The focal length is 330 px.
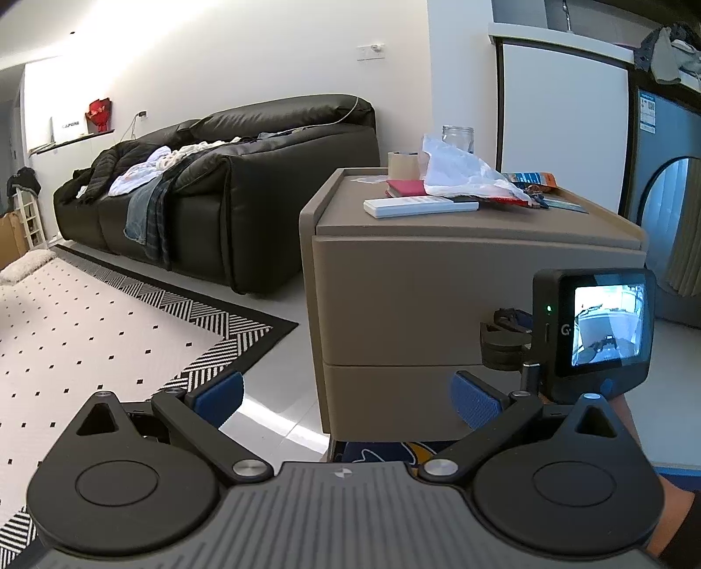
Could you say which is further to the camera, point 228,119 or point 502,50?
point 228,119

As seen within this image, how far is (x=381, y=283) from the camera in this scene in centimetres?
32.9

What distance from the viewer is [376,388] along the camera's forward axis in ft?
1.299

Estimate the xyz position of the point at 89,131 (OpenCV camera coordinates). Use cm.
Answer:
(-319.9, -201.9, 274.0)

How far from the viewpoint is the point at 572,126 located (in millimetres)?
779

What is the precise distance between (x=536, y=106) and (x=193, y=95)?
2.508 meters

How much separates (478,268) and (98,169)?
2.321m

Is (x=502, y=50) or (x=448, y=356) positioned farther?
(x=502, y=50)

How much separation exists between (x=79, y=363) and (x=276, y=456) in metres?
0.746

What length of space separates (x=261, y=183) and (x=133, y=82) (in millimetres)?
3193

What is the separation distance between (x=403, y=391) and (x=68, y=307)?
149.5cm

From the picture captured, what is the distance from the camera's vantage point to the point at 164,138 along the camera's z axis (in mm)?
1968

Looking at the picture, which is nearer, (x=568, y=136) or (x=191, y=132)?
(x=568, y=136)

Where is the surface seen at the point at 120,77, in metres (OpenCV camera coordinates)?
(-2.573, -2.461, 2.438)

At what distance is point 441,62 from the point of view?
96.3 cm

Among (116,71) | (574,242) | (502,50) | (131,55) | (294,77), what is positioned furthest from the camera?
(116,71)

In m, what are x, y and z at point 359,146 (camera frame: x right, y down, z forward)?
(0.060, -0.659, 1.371)

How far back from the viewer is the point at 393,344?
0.362 metres

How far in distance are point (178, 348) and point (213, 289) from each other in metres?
0.347

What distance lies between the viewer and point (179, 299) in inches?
43.75

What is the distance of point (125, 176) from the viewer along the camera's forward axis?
1.385 meters

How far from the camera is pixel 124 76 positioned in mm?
2406

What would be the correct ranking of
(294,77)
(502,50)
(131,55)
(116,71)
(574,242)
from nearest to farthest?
(574,242) < (502,50) < (294,77) < (131,55) < (116,71)
